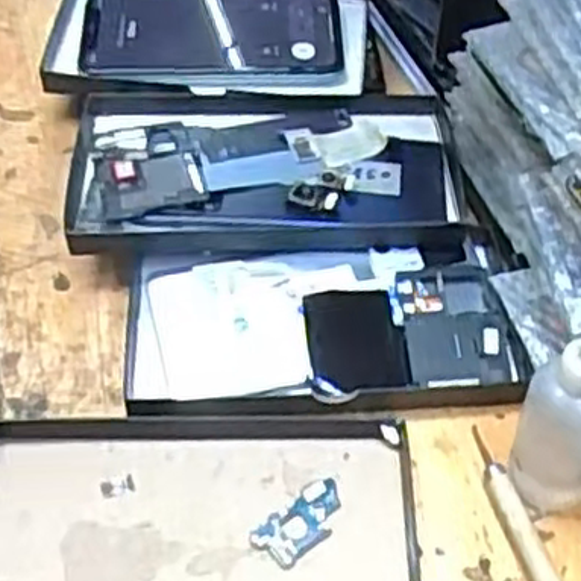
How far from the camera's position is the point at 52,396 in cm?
46.1

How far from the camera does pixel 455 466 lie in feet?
1.422

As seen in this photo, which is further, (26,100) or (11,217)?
(26,100)

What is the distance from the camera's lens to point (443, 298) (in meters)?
0.479

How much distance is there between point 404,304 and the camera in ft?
1.560

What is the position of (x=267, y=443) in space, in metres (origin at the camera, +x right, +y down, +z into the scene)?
(-0.009, 0.065, 0.437)

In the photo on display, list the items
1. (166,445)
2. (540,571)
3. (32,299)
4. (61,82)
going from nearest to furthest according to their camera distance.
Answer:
1. (540,571)
2. (166,445)
3. (32,299)
4. (61,82)

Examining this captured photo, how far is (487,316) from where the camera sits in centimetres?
46.9

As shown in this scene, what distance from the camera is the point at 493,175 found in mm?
497

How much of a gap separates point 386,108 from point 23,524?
0.281 m

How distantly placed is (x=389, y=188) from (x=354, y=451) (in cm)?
14.7

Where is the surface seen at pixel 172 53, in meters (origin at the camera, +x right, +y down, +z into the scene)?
(-0.067, -0.135, 0.575)

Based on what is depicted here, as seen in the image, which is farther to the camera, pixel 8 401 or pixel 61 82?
pixel 61 82

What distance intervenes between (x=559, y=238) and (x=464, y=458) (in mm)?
106

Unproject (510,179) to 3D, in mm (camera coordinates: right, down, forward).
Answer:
(108, -55, 482)

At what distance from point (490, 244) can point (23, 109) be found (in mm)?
281

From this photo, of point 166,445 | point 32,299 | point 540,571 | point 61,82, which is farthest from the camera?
point 61,82

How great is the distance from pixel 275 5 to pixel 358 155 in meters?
0.148

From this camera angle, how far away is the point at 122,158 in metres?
0.524

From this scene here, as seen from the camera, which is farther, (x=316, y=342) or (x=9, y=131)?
(x=9, y=131)

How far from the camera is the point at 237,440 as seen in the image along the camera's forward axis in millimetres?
438

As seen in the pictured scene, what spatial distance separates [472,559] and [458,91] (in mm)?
244

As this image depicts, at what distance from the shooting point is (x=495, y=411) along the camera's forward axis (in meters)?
0.449
